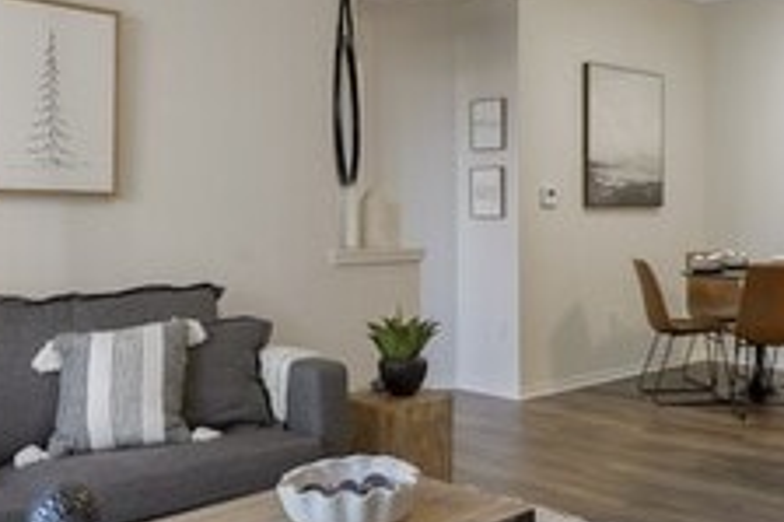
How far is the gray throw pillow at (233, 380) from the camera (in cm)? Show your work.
Endpoints: (227, 317), (227, 431)
Physical size ≈ 36.1 cm
Size in the image = 431 - 317 = 114 px
Focal length ≈ 940 px
Distance from the camera = focal length × physical size / size in the image = 940 × 36.1 / 114 = 297.7 cm
